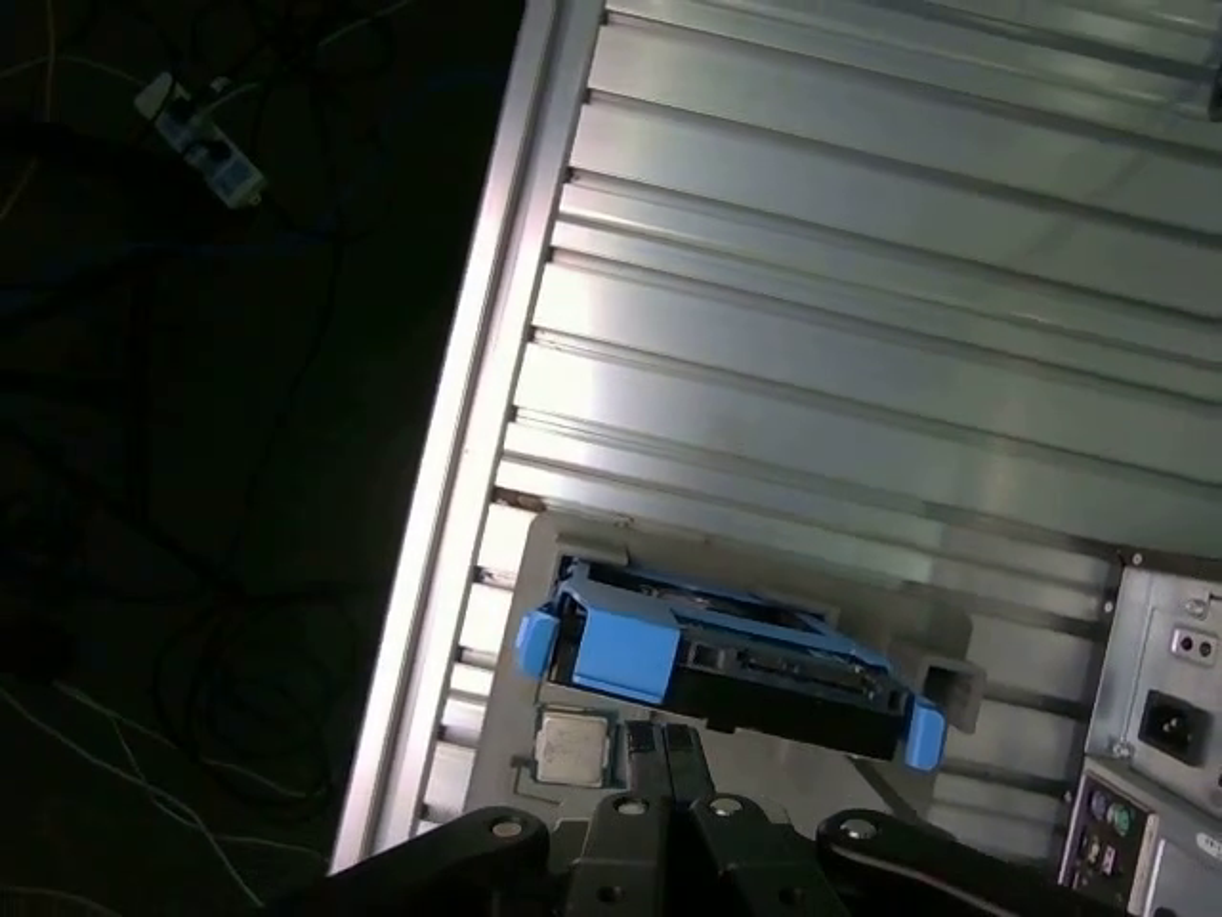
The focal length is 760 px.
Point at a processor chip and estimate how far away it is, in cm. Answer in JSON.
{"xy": [569, 740], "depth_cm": 34.7}
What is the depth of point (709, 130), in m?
0.367
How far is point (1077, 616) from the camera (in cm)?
36.8
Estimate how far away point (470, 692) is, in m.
0.369
